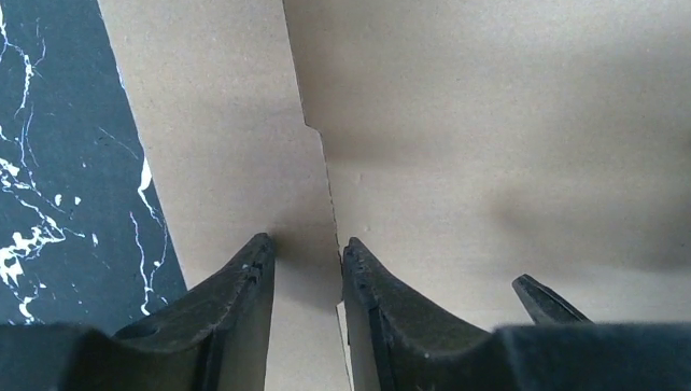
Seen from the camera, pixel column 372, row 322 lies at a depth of 8.4 centimeters.
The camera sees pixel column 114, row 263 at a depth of 25.1 centimeters.
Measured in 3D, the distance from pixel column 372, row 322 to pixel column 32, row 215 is 24.0 centimeters.
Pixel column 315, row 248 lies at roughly 15.0 centimeters from the camera.
